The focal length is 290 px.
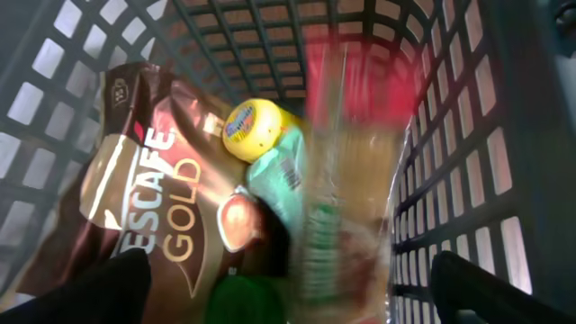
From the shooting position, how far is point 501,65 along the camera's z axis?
0.360 feet

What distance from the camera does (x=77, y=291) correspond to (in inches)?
2.58

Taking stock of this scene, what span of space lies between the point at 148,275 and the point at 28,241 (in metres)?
0.149

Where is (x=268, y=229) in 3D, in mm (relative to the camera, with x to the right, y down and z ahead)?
(-19, 60, 260)

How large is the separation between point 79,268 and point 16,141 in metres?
0.091

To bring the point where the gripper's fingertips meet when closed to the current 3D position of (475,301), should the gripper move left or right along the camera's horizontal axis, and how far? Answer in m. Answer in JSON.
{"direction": "right", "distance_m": 0.047}

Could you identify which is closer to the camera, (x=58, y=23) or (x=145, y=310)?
(x=145, y=310)

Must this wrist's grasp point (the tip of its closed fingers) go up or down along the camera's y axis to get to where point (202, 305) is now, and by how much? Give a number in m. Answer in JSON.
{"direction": "down", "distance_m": 0.065}

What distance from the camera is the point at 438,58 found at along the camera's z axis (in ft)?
0.602

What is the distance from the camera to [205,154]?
24.7 centimetres

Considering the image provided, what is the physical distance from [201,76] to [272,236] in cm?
18.9

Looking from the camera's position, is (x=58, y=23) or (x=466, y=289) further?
(x=58, y=23)

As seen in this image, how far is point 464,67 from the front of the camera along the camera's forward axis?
0.472 feet

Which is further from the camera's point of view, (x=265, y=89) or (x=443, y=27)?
(x=265, y=89)

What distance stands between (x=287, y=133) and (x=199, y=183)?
8.4 centimetres

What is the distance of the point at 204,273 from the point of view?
0.211 m

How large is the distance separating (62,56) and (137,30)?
7.1cm

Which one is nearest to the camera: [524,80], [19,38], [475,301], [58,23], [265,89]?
[475,301]

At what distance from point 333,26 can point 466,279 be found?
232 mm

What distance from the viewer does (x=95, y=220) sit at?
18.6 cm

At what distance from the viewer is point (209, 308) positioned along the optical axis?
203 mm

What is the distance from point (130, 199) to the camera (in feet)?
0.661

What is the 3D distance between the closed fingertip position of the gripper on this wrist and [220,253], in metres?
0.146

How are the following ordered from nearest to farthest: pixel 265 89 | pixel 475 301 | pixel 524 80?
pixel 475 301, pixel 524 80, pixel 265 89

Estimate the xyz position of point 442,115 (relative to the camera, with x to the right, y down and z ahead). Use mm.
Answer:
(91, -28, 173)

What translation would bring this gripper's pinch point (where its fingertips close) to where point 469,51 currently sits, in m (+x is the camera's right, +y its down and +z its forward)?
(0.088, -0.087, 0.044)

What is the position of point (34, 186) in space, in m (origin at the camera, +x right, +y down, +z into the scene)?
(-0.171, 0.016, 0.193)
